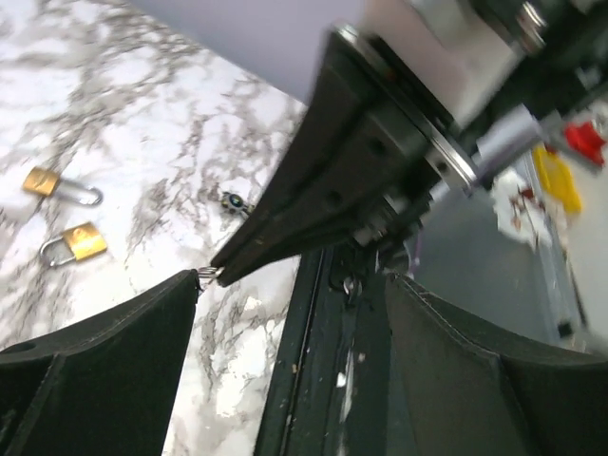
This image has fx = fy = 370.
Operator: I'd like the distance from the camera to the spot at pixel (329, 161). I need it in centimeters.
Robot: 15.8
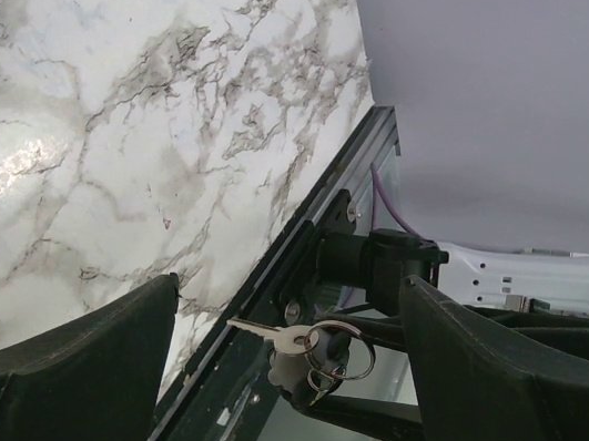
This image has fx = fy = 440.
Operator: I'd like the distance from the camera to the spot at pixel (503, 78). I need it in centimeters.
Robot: 59.2
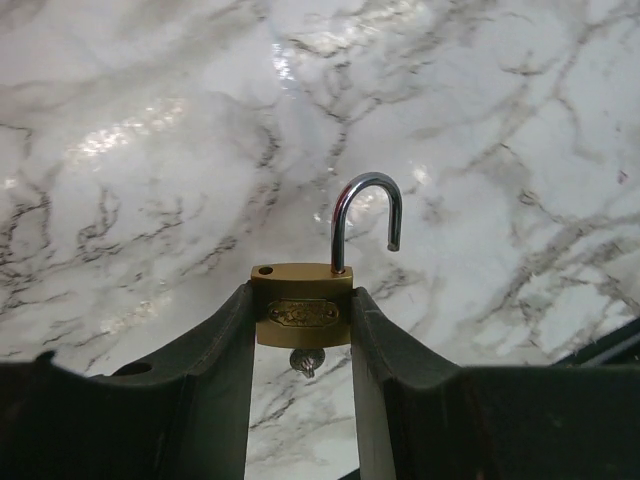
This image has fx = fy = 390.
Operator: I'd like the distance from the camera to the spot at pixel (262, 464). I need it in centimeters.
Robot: 23.3
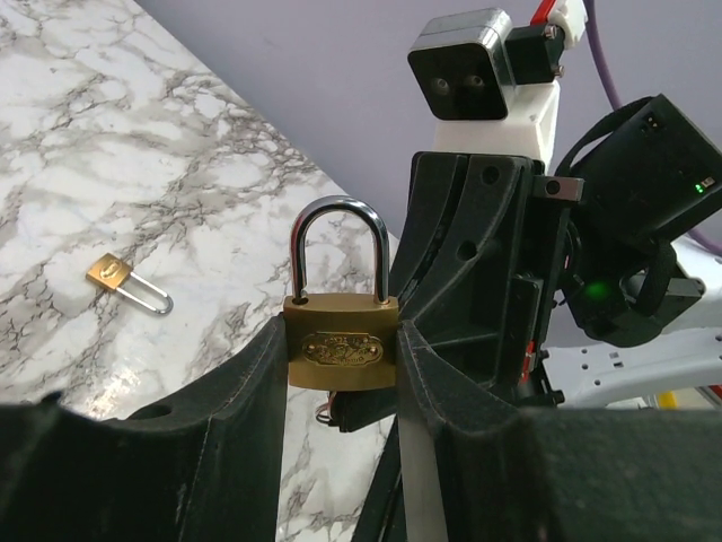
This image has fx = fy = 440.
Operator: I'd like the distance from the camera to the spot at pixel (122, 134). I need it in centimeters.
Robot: 49.0
